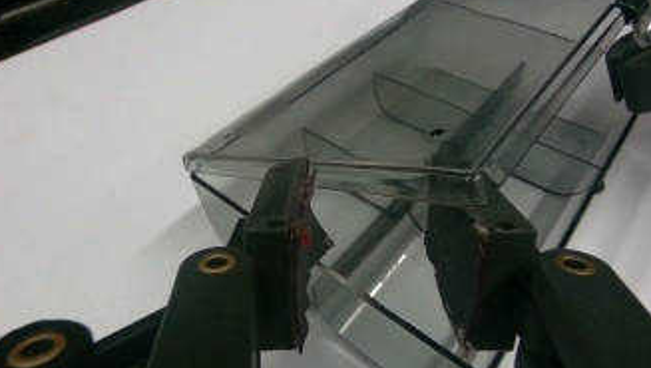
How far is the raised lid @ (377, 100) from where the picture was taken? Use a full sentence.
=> The raised lid @ (377, 100) is at a depth of 9.8 in.
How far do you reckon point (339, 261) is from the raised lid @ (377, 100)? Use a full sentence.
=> The distance from point (339, 261) to the raised lid @ (377, 100) is 4.2 in.
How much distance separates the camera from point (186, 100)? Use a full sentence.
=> Point (186, 100) appears at a camera distance of 10.9 in.
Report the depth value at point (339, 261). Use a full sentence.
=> The estimated depth of point (339, 261) from the camera is 7.3 in.
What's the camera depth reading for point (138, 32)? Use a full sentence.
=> The photo places point (138, 32) at a depth of 13.6 in.
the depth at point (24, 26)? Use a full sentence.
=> In camera coordinates, point (24, 26) has a depth of 66.8 in.
